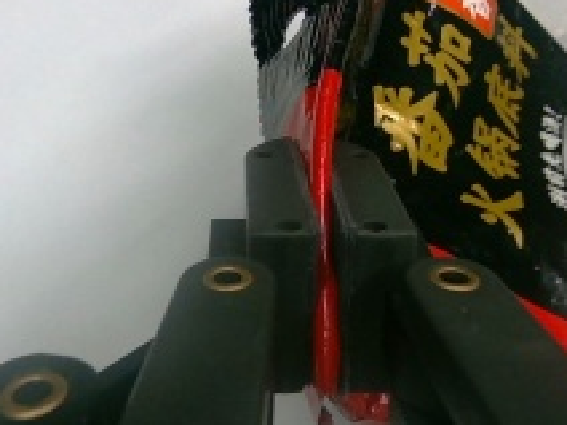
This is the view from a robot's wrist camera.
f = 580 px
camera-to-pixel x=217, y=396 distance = 5.7 cm
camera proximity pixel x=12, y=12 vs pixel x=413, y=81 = Pixel x=413, y=81
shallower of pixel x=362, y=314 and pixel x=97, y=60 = Pixel x=362, y=314
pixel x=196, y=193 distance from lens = 18.9 cm
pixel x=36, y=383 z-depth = 6.1 cm
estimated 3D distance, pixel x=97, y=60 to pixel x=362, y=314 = 16.3 cm
